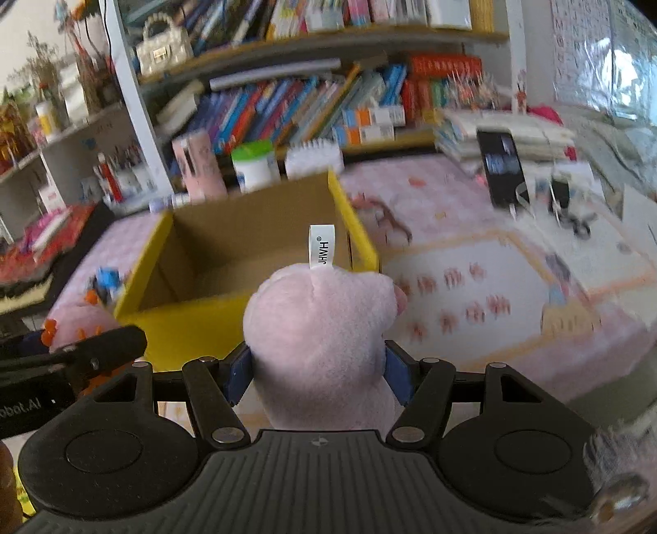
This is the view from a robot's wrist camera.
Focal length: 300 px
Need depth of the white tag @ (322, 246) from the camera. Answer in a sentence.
Along the camera's viewing axis, the white tag @ (322, 246) is 0.129 meters out.
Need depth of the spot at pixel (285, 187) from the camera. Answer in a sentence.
Along the camera's viewing axis, the spot at pixel (285, 187) is 0.406 meters out.
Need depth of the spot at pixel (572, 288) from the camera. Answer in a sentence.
Along the camera's viewing axis, the spot at pixel (572, 288) is 0.313 meters out.
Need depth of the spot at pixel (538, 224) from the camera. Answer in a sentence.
Along the camera's viewing axis, the spot at pixel (538, 224) is 0.416 meters out.
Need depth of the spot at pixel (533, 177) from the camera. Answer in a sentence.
Along the camera's viewing axis, the spot at pixel (533, 177) is 0.450 meters out.
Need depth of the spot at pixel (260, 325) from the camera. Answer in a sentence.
Along the camera's viewing axis, the spot at pixel (260, 325) is 0.119 meters out.
